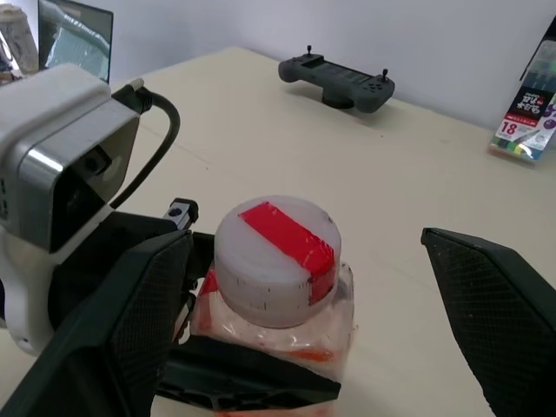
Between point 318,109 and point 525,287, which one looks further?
point 318,109

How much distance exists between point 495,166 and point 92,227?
53.7 centimetres

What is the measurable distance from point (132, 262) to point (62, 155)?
43 millimetres

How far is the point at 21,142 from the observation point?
0.09m

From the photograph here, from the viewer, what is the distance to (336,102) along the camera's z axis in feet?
1.97

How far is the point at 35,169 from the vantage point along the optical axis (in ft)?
0.30

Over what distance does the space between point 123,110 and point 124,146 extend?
0.51 inches

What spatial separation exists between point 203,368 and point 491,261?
8.5cm

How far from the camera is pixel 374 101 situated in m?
0.53

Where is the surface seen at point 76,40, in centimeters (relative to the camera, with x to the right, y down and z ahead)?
(-52.1, -44.3, 89.5)

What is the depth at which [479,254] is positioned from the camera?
0.08 metres

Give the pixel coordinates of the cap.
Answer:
(276, 259)

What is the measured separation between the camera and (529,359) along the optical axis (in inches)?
2.42

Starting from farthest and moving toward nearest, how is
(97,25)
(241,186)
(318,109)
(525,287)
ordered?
(97,25)
(318,109)
(241,186)
(525,287)

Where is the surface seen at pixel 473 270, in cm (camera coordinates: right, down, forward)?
(4.6, 1.4, 7.8)

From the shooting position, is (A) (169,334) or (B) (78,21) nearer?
(A) (169,334)

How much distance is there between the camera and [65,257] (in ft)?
0.42

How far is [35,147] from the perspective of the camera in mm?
91
